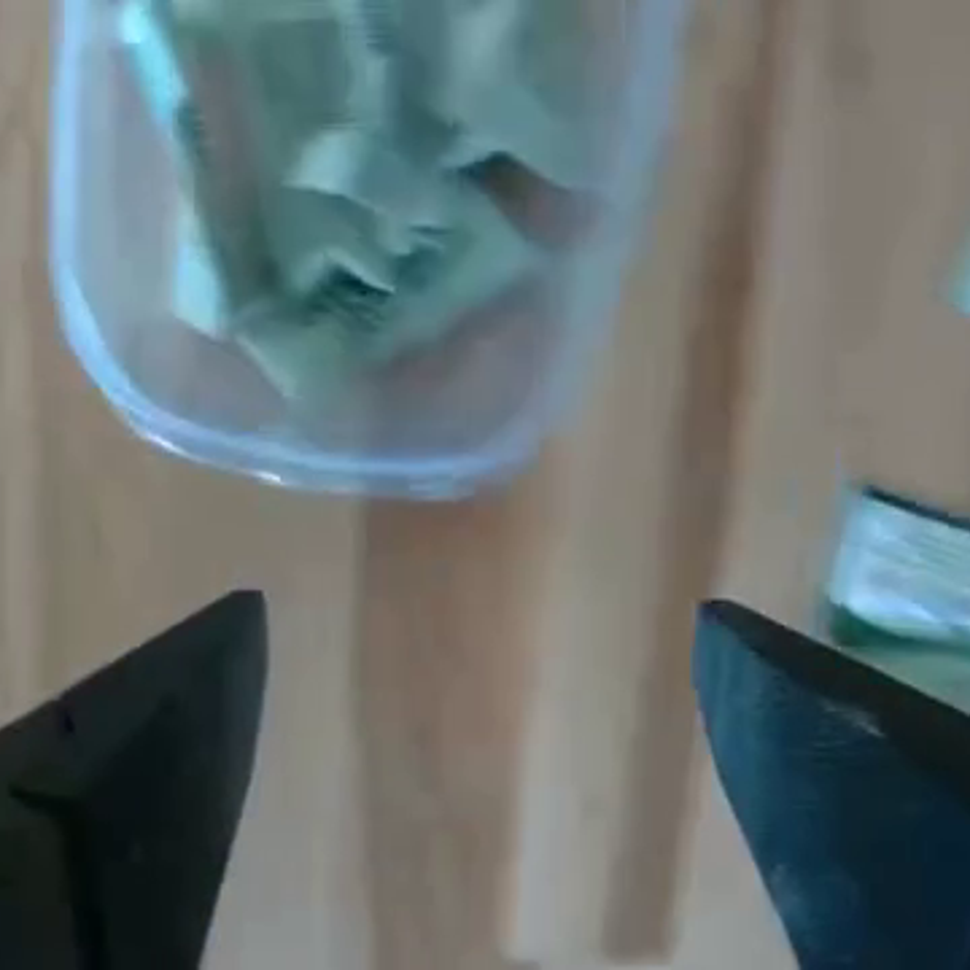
In which direction and by how much should the end effector translate sideways to align with the container @ [405, 427]? Left 1.3 centimetres.
fingertips to the container @ [405, 427], forward component along the tool axis only? About 9.7 centimetres.
